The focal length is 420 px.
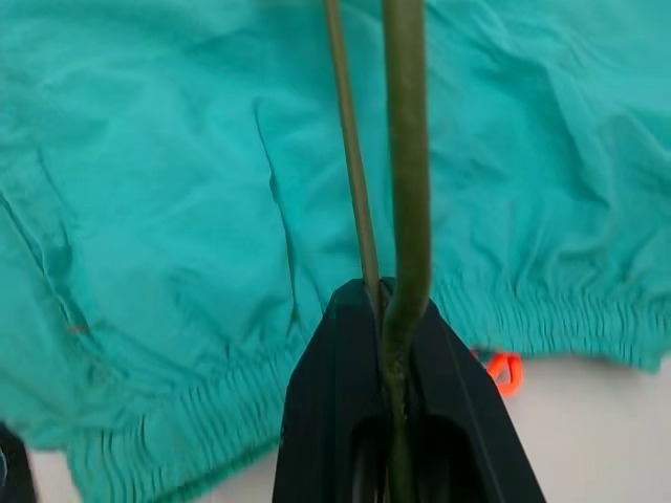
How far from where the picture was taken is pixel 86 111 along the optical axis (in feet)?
0.504

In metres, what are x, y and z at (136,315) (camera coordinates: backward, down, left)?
(-0.128, 0.020, 0.060)

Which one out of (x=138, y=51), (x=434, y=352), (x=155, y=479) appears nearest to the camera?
(x=434, y=352)

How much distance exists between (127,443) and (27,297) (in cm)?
5.8

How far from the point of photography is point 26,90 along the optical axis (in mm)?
153

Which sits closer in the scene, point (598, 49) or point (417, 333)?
point (417, 333)

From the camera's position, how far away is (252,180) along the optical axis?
0.484 ft

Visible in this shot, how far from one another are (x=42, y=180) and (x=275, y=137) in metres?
0.085

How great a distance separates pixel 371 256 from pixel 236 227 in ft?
0.195

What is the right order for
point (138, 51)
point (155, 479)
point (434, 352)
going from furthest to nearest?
point (138, 51)
point (155, 479)
point (434, 352)

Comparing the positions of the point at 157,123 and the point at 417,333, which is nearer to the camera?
the point at 417,333

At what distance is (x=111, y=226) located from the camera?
0.466ft

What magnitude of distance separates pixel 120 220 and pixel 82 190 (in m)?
0.020

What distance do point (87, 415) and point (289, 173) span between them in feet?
0.331

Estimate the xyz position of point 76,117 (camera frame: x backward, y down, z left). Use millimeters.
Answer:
(-153, -51, 95)

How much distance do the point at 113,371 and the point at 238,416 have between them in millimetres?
41

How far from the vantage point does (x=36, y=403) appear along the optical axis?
12.0 cm

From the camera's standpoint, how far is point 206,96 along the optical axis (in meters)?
0.162

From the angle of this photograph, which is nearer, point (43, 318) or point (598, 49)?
point (43, 318)

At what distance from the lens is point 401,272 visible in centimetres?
6.2

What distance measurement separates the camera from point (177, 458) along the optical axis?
119mm

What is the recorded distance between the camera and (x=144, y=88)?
15.9cm

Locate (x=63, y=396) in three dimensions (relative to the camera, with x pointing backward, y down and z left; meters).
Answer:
(-0.122, 0.043, 0.080)
